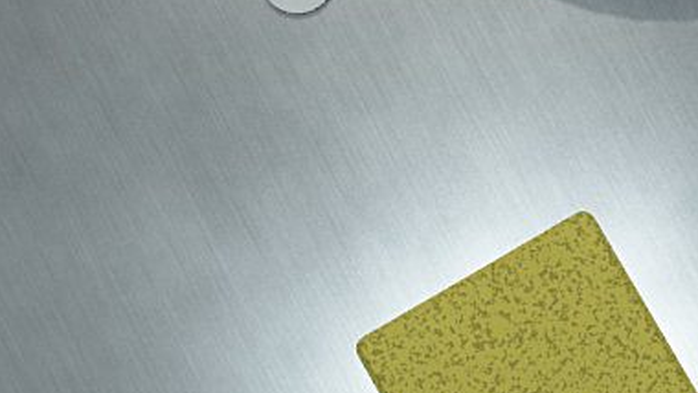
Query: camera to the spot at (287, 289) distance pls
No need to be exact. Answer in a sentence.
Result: The camera is 54 centimetres from the spot at (287, 289).
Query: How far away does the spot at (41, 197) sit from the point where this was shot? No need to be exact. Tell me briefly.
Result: Estimated at 55 centimetres.
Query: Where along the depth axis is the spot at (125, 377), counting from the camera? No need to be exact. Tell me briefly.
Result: Depth: 55 centimetres.
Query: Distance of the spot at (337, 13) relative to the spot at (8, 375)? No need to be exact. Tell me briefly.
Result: Roughly 14 centimetres in a straight line.
